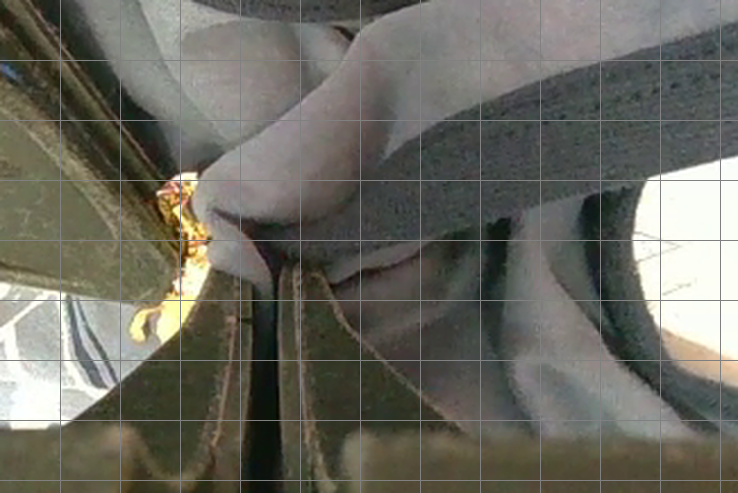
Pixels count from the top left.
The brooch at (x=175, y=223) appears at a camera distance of 14.5 cm.
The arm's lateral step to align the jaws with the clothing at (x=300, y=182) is 0.4 cm right.
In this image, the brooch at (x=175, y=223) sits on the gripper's left.
